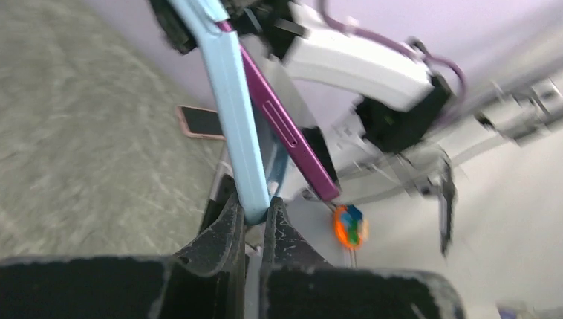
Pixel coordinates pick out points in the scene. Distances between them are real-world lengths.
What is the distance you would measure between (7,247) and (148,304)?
43.3 centimetres

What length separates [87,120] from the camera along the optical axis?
48.5 centimetres

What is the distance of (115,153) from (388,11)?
585mm

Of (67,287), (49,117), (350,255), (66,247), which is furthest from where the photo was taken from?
(350,255)

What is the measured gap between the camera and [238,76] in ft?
0.364

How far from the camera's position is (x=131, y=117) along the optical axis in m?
0.556

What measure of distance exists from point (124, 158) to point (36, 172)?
12.8 centimetres

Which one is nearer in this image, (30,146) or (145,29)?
(30,146)

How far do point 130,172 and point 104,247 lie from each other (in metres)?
0.130

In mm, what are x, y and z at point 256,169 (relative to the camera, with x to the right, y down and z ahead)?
(-10, 4, 123)

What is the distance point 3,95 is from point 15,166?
10.1 centimetres

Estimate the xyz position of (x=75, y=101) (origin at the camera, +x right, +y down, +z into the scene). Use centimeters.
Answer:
(-31.7, -8.9, 48.2)

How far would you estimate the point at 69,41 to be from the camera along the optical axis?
519mm

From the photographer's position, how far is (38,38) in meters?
0.477

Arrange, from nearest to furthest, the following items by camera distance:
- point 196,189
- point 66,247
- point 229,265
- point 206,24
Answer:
1. point 229,265
2. point 206,24
3. point 66,247
4. point 196,189

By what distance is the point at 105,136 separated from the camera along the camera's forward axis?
1.640 ft

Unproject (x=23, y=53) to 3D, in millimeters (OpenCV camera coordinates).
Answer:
(-371, -153, 448)

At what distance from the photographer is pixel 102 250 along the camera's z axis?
422mm

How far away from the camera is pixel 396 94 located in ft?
1.171

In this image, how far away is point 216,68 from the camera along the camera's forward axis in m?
0.110

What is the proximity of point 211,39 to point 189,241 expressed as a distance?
49.2 cm

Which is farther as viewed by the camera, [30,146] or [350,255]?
[350,255]

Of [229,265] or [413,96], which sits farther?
[413,96]
